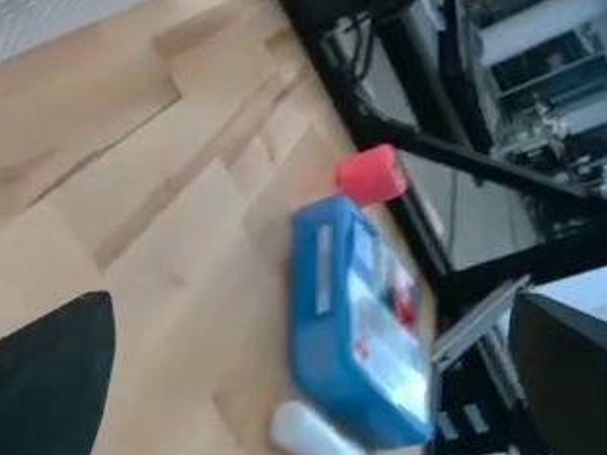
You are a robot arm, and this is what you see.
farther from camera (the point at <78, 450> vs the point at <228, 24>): the point at <228, 24>
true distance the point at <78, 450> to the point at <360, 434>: 396 millimeters
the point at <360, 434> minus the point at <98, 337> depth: 366 millimeters
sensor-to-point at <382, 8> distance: 649 millimeters
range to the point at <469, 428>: 861 millimeters
